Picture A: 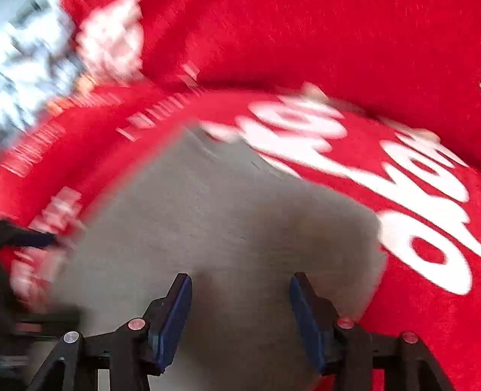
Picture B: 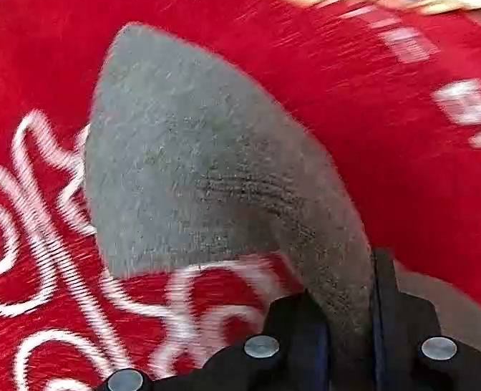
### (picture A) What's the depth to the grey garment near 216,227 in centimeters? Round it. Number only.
16

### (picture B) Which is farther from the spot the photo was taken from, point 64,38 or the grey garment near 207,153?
point 64,38

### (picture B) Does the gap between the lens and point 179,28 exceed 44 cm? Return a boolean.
False

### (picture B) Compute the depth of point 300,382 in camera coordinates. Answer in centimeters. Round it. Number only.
7

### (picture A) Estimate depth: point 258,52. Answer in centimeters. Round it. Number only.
35

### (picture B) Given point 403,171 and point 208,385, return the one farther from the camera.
point 403,171

